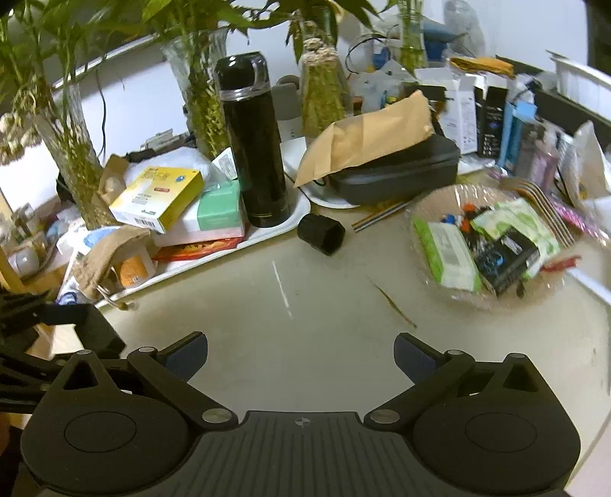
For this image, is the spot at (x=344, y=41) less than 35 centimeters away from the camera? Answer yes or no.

no

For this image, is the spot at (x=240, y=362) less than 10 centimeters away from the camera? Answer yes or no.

no

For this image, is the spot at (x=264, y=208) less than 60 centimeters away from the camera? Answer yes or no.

yes

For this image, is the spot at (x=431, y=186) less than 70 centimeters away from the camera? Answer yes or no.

yes

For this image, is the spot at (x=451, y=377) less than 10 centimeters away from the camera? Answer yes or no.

yes

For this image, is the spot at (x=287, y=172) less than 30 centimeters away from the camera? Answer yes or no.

no

